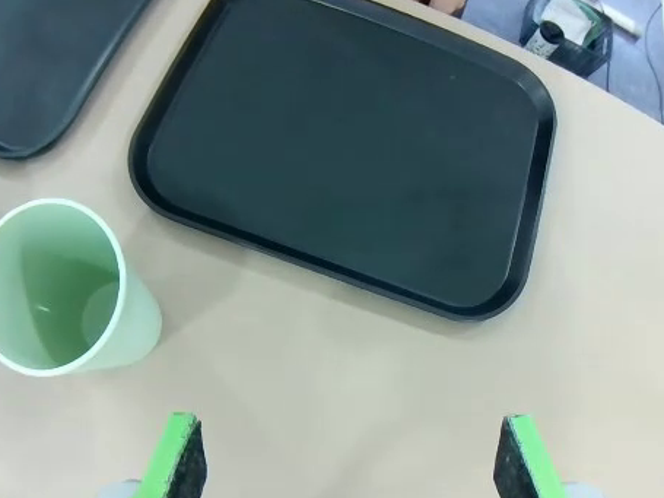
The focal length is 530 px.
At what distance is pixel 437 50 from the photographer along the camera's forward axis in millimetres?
476

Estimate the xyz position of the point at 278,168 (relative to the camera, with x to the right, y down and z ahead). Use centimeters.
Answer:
(-4.4, -6.6, 42.5)

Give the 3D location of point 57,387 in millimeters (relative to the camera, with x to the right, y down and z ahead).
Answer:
(-216, 106, 363)

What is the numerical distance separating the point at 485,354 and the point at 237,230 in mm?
224

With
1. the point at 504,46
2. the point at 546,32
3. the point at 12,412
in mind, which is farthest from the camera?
the point at 546,32

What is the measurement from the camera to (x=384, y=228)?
16.69 inches

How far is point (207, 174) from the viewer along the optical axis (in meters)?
0.416

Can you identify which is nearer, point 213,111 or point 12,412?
point 12,412

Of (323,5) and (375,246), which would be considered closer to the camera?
(375,246)

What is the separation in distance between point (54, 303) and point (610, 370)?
0.461m

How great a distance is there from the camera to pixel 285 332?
1.303 feet

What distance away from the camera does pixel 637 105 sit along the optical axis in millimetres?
1554

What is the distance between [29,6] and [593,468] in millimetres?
701

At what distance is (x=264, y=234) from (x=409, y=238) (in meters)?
0.117

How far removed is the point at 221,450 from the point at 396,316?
17.2 cm

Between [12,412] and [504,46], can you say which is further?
[504,46]

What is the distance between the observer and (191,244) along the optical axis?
403 mm

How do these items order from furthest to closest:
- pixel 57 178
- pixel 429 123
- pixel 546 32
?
pixel 546 32 > pixel 429 123 > pixel 57 178

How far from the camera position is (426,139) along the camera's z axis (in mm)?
450

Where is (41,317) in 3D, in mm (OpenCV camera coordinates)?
(-187, 42, 301)

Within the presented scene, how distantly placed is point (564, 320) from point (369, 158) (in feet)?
0.727

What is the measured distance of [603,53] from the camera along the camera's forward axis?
4.786 feet

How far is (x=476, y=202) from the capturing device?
441mm
